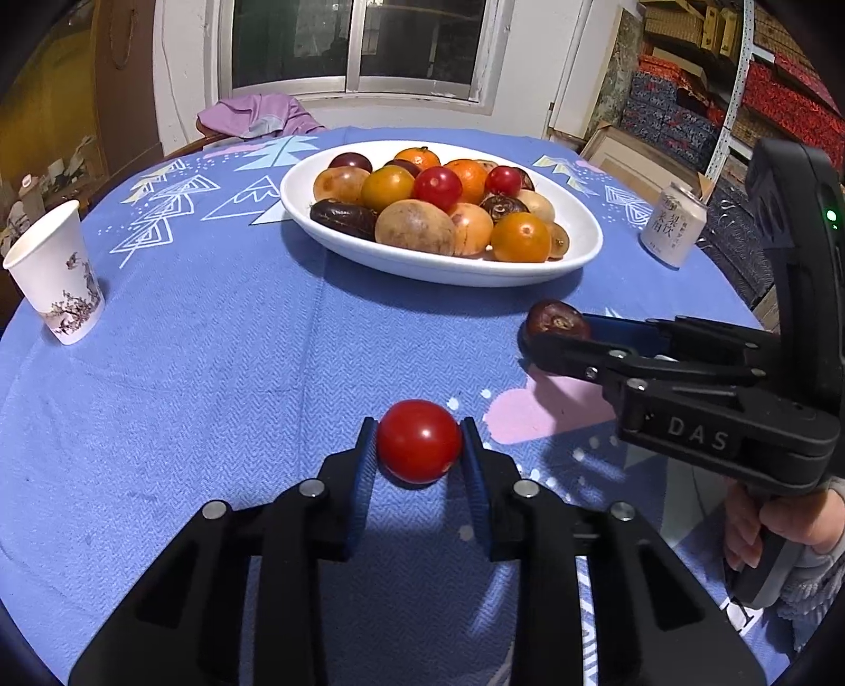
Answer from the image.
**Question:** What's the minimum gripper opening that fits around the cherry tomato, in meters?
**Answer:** 0.030 metres

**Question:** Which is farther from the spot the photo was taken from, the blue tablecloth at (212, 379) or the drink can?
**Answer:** the drink can

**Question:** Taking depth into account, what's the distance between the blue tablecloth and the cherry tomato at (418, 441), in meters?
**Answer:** 0.107 metres

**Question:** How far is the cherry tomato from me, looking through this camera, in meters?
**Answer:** 0.103 metres

